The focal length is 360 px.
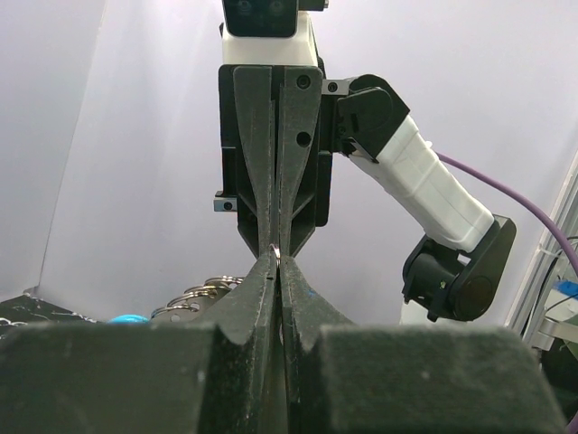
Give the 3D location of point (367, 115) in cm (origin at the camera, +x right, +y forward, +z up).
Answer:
(7.1, 29.4, 8.7)

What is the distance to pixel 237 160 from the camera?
0.223 m

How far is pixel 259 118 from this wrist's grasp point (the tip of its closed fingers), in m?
0.089

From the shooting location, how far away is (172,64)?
75.1 cm

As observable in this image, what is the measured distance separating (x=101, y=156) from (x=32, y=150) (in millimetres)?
130

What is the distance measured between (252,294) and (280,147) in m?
0.115

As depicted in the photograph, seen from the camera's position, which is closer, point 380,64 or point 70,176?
point 380,64

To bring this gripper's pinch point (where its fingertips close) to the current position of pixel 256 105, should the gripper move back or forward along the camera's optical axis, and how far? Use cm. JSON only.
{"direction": "forward", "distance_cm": 4.8}

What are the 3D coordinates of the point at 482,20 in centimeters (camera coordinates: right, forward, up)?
(37.9, 66.1, 37.7)

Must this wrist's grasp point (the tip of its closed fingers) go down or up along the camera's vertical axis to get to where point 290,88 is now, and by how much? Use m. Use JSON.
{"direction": "up", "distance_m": 0.091}

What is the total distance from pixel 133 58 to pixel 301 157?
736 mm

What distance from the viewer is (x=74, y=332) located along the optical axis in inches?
1.30

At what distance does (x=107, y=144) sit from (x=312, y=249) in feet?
1.697

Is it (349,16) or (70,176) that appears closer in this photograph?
(349,16)

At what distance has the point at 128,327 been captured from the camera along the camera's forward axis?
1.34 inches

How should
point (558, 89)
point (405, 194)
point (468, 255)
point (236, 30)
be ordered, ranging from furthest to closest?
point (558, 89)
point (468, 255)
point (405, 194)
point (236, 30)

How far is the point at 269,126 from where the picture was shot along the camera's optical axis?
196mm

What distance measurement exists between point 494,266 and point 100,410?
0.455 meters

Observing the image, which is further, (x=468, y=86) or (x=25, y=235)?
(x=25, y=235)

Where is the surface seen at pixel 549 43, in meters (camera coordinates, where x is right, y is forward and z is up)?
(0.496, 0.649, 0.326)

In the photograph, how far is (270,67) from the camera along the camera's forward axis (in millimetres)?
198

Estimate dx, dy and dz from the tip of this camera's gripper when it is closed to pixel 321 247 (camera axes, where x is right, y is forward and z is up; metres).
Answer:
(0.084, 0.604, -0.040)

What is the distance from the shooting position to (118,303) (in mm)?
834

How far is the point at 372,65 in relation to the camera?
70.1 centimetres

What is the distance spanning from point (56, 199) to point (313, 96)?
841 millimetres

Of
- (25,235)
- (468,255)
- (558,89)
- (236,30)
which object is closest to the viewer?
(236,30)

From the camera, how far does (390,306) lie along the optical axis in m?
0.743
